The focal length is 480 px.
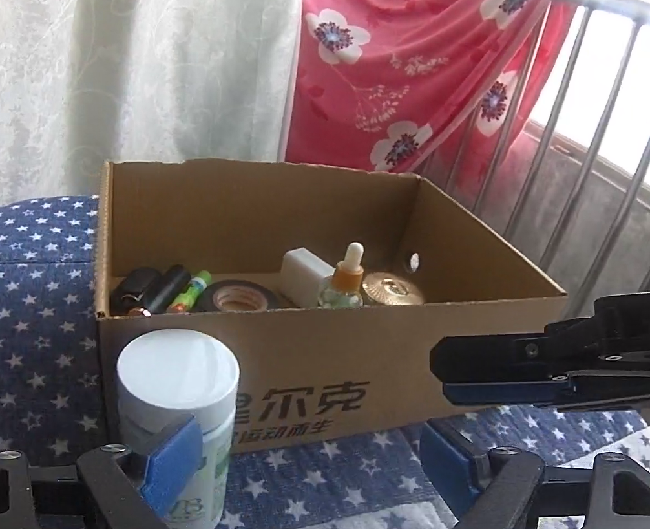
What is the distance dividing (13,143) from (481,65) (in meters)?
1.17

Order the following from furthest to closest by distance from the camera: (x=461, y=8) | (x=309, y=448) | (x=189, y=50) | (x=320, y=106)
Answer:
(x=320, y=106)
(x=461, y=8)
(x=189, y=50)
(x=309, y=448)

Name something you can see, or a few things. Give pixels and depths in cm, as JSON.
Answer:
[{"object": "dropper bottle", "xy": [341, 284], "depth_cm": 35.1}, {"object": "blue star cushion", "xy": [7, 352], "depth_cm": 29.7}, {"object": "red floral cloth", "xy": [408, 67], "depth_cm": 137.5}, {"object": "gold-lidded jar", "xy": [391, 290], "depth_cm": 41.3}, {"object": "black tape roll", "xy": [236, 297], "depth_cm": 41.4}, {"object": "cardboard box", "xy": [492, 274], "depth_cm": 40.3}]

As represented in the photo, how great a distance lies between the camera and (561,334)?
15.2 centimetres

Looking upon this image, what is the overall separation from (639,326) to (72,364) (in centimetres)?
33.3

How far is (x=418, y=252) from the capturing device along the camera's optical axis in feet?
1.62

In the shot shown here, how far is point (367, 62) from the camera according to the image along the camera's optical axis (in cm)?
142.1

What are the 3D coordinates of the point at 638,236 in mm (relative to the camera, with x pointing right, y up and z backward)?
(750, 86, -989)

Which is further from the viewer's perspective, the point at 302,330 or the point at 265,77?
the point at 265,77

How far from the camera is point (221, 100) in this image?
1.13 metres

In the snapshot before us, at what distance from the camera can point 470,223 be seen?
0.43 meters

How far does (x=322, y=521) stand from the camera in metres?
0.25

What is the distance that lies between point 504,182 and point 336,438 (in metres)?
1.23

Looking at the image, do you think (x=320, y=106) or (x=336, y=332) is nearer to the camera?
(x=336, y=332)

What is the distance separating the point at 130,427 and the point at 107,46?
86.4cm

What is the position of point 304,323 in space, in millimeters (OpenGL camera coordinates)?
(-10, -29, -237)

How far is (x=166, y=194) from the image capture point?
0.40 m

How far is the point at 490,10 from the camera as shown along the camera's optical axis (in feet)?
3.94
